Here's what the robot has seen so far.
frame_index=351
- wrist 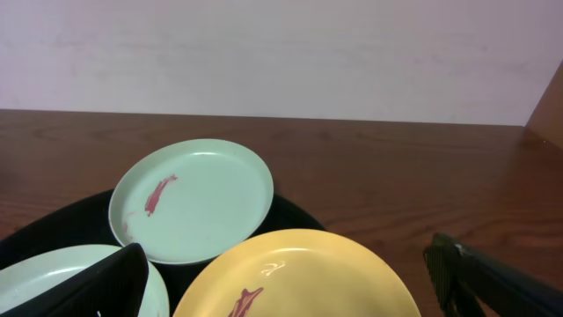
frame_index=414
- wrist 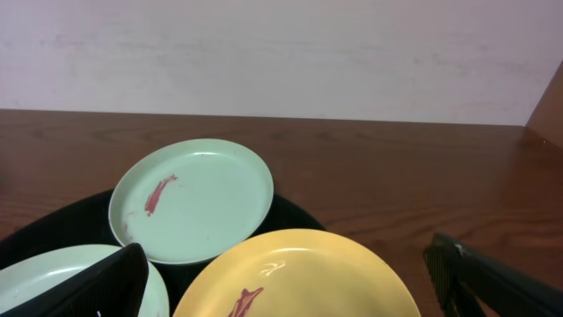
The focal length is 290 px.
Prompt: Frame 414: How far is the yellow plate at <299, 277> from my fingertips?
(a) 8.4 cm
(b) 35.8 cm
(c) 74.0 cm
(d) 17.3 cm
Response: (d)

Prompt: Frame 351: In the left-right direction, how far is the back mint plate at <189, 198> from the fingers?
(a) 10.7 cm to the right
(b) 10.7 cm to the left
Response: (b)

